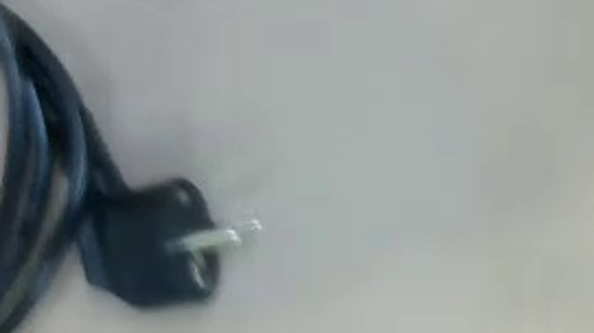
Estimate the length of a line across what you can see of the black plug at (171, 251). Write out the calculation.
True size ~ 4.4 cm
Endpoints: (91, 204), (217, 278)
Size in pixels = sqrt((217 - 91)**2 + (278 - 204)**2) = 146 px
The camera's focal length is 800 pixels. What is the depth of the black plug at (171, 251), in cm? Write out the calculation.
Distance from the camera = focal length * true size / size in pixels = 800 * 4.4 / 146 = 24.1 cm
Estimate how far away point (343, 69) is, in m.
0.24
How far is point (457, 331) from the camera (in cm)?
25.7
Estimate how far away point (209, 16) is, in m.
0.24
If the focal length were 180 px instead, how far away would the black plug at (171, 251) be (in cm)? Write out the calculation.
Distance from the camera = focal length * true size / size in pixels = 180 * 4.4 / 146 = 5.4 cm
